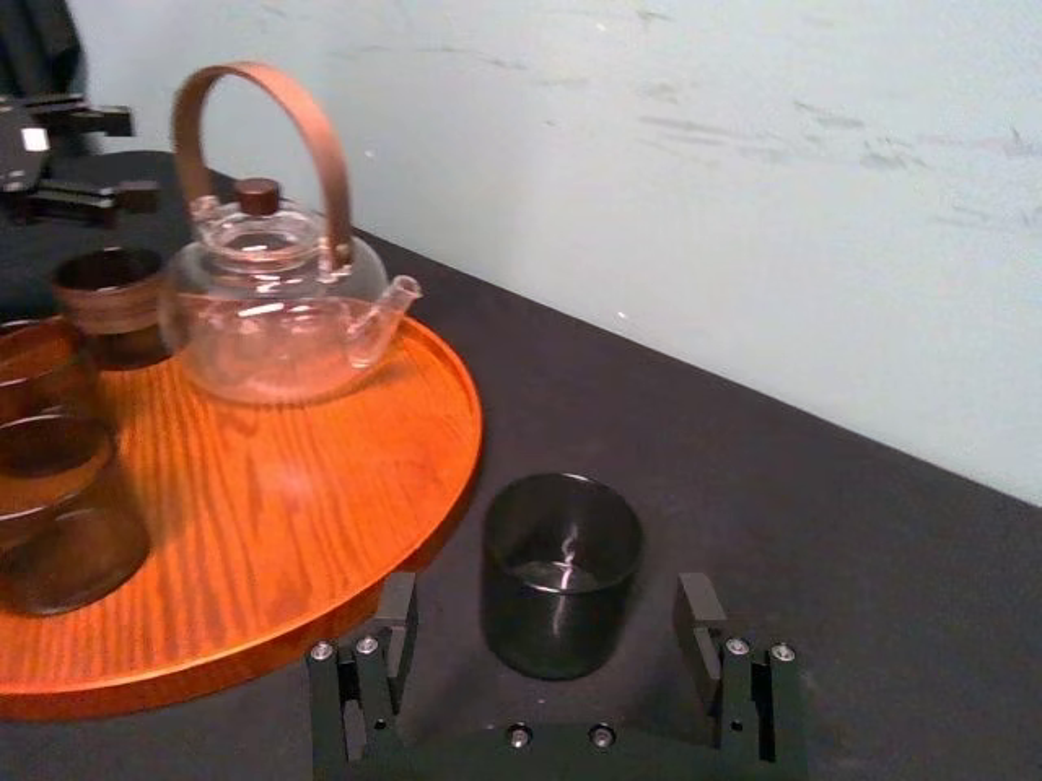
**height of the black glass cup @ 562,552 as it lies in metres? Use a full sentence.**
As it sits, the black glass cup @ 562,552 is 0.060 metres tall.

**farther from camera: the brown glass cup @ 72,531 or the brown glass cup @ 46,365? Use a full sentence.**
Between the brown glass cup @ 72,531 and the brown glass cup @ 46,365, the more distant from the lens is the brown glass cup @ 46,365.

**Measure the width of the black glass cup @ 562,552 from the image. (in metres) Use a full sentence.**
The black glass cup @ 562,552 is approximately 0.059 metres in width.

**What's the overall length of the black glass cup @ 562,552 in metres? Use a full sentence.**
The estimated length of the black glass cup @ 562,552 is 0.084 metres.

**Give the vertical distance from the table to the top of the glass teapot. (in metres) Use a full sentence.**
The top of the glass teapot is 0.165 metres above the table.

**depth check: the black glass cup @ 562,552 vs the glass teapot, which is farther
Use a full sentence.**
Depth comparison of the black glass cup @ 562,552 and the glass teapot: the farther is the glass teapot.

